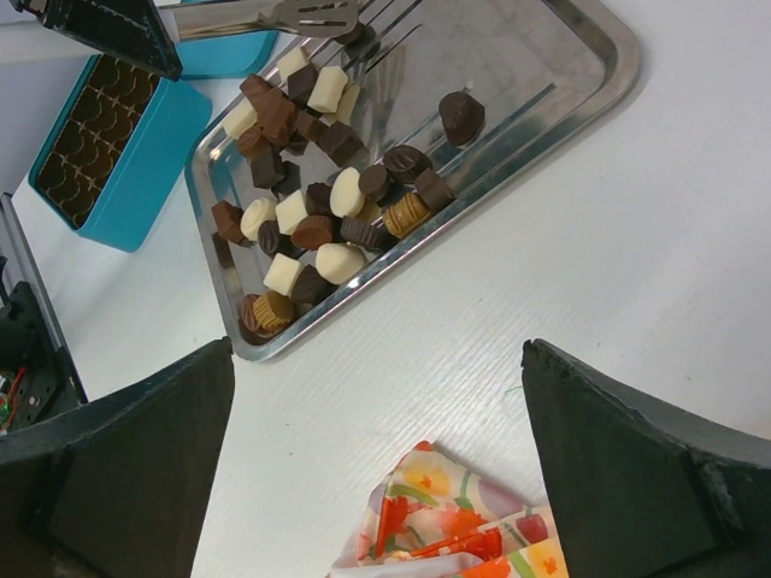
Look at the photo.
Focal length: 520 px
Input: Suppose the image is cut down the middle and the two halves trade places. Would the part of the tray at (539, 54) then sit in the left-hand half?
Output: yes
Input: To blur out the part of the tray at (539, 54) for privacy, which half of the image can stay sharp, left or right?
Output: left
